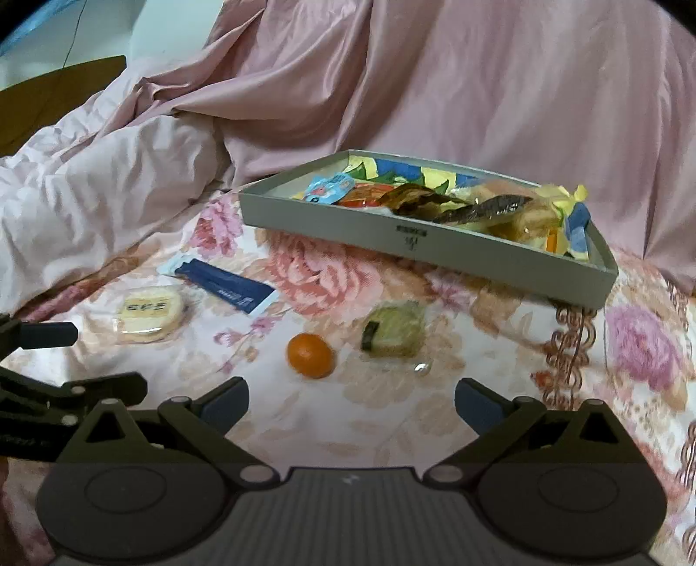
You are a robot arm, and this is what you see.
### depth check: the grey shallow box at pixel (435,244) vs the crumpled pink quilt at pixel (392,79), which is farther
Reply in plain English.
The crumpled pink quilt lies farther out.

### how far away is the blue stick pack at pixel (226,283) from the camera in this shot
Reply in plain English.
It's 13.0 in away.

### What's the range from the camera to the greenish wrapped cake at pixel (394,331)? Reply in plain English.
The depth is 9.8 in.

